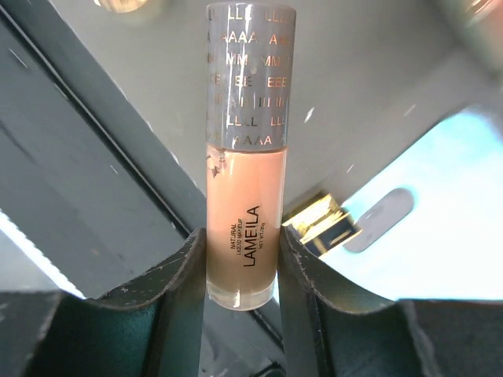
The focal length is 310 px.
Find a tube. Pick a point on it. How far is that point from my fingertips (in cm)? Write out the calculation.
Where the fingertips would meet: at (243, 232), depth ≈ 14.9 cm
Tube: at (250, 34), depth ≈ 10.0 cm
Ahead = object depth − fingertip depth = 10.0 − 14.9 = -4.9 cm
Right of the fingertips ≈ 0.3 cm
Down from the fingertips ≈ -7.1 cm
Total distance = √(ahead² + right² + down²) = √((-4.9)² + 0.3² + (-7.1)²) = 8.6 cm
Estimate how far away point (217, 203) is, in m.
0.122
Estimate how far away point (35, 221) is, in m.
0.284
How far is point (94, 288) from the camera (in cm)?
30.0
